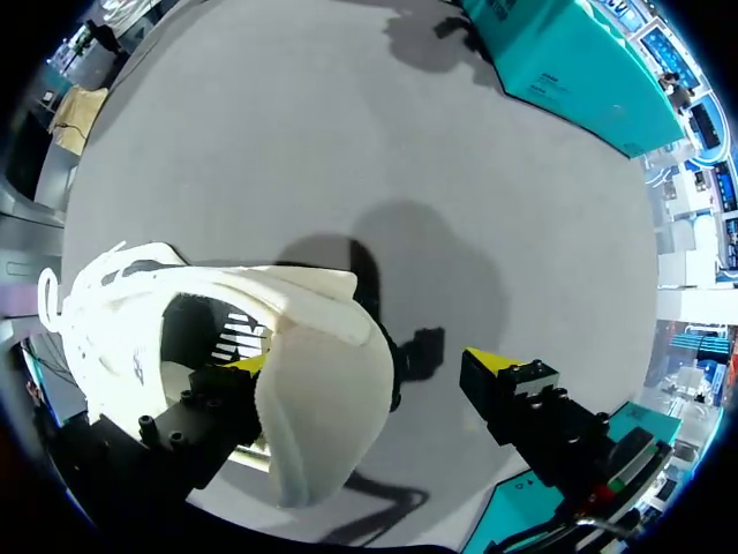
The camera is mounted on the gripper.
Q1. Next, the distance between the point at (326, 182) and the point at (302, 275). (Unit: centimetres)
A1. approx 6.5 cm

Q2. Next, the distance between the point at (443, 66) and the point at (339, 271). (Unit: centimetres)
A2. approx 21.9 cm

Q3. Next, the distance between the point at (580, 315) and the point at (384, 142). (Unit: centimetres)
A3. approx 23.9 cm

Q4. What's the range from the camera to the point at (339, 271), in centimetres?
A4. Maybe 15.6 cm.

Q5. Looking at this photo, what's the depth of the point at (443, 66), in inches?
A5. 6.8 in or so.

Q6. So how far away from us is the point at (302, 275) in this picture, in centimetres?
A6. Roughly 14.6 cm.

